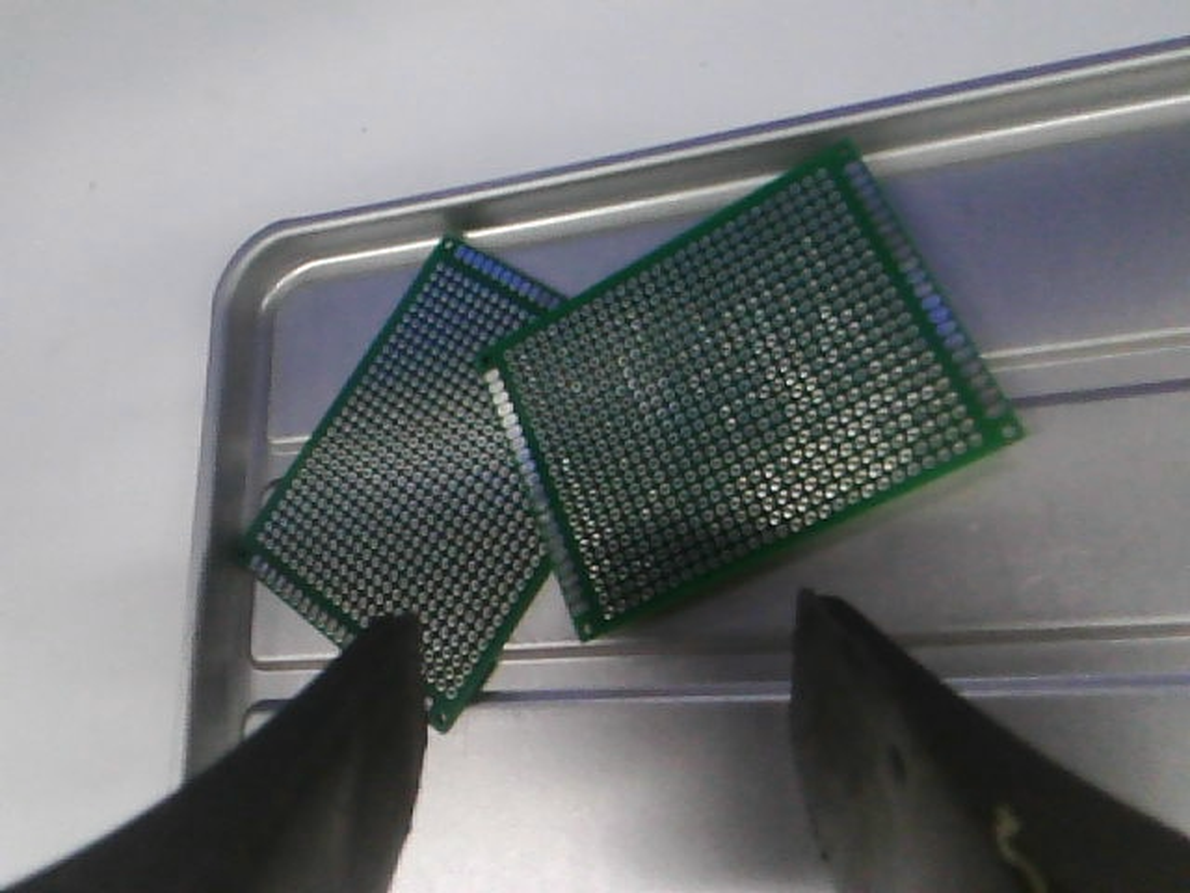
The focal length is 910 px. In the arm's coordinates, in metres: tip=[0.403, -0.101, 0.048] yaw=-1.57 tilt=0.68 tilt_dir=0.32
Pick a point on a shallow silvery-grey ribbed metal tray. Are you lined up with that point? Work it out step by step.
Shallow silvery-grey ribbed metal tray: at (621, 761)
Spot straight below the gripper: (675, 679)
Gap right in the picture ≈ -0.010 m
Gap up in the picture ≈ -0.013 m
Picture right, in the arm's axes = (cos(yaw), sin(yaw)) = (cos(-1.57), sin(-1.57)) = (0.001, -1.000)
Picture up, in the arm's axes = (-sin(yaw), cos(yaw)) = (1.000, 0.001)
Move = gap right · picture right + gap up · picture up = -0.010 · (0.001, -1.000) + (-0.013) · (1.000, 0.001) = (-0.013, 0.010) m
New position = tip + move = (0.403, -0.101) + (-0.013, 0.010) = (0.390, -0.091) m
Length of the move = √((-0.013)² + 0.010²) = 0.016 m
Lined up (within 0.02 m)? 0.016 < 0.02, so yes
